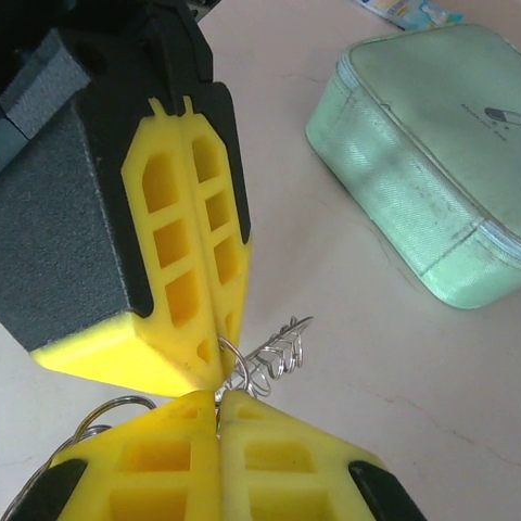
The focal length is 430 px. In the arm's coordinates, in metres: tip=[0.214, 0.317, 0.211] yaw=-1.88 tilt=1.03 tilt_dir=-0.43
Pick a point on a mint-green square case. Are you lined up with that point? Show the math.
Mint-green square case: pixel (434, 124)
Going straight down, the gripper lands at: (149, 482)
Offset right in the image ~ 0.208 m
Offset up in the image ~ 0.266 m
Image right, in the arm's axes = (cos(yaw), sin(yaw)) = (cos(-1.88), sin(-1.88)) = (-0.304, -0.953)
Image up, in the arm's axes = (-sin(yaw), cos(yaw)) = (0.953, -0.304)
Move = offset right * image right + offset up * image up = 0.208 * (-0.304, -0.953) + 0.266 * (0.953, -0.304) = (0.190, -0.279) m
Goal = tip + move = (0.214, 0.317) + (0.190, -0.279) = (0.404, 0.038) m
Length of the move = sqrt(0.190**2 + (-0.279)**2) = 0.338 m
Lined up (within 0.02 m)? 0.338 >= 0.02, so no
